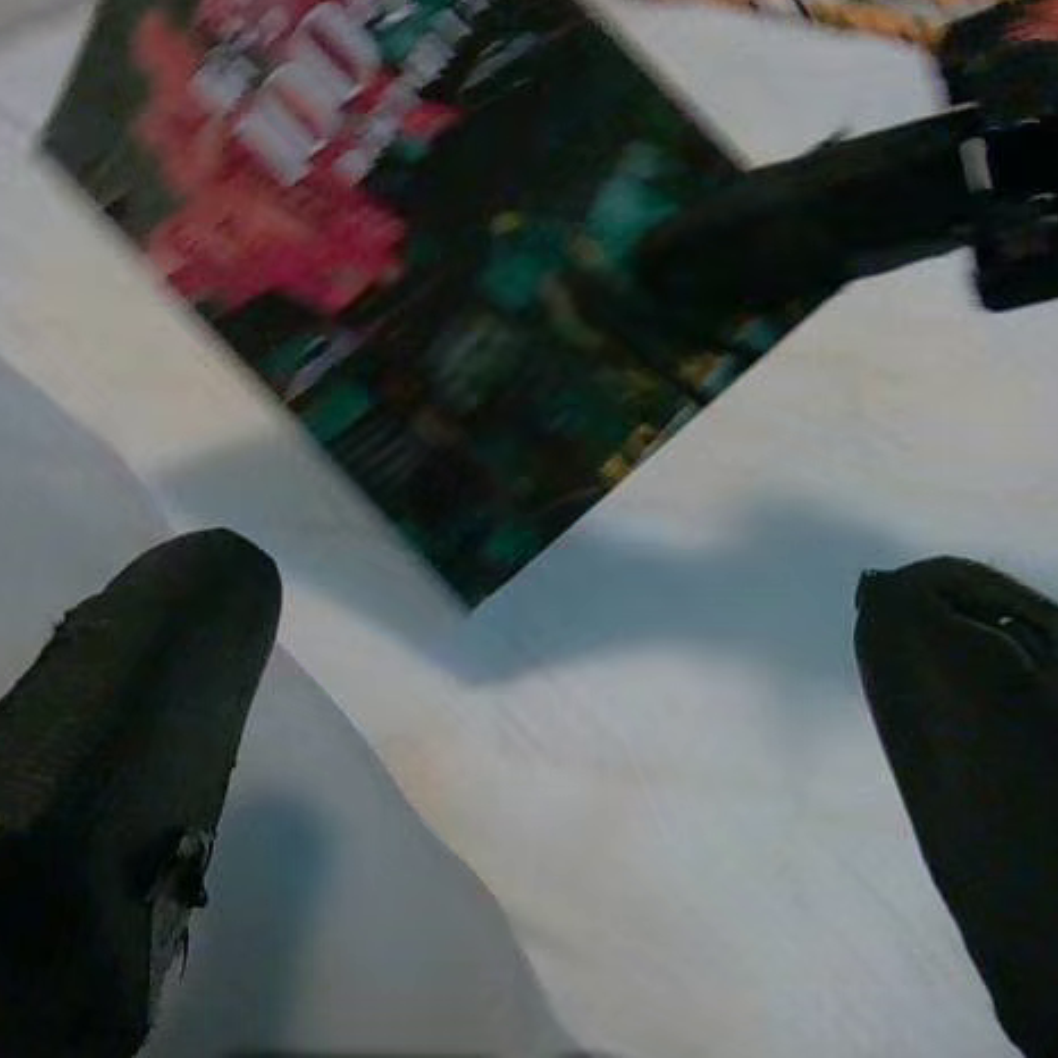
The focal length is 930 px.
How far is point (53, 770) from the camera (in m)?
0.062
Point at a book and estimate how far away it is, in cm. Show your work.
Location: (398, 178)
Edges: (234, 355), (594, 21)
Apparent size = √((594 − 234)² + (355 − 21)²) = 491 px
Real size ≈ 14.0 cm
Distance = focal length × real size ÷ apparent size = 930 × 14.0 ÷ 491 = 26.5 cm
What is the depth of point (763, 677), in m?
0.312
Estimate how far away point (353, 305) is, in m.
0.267
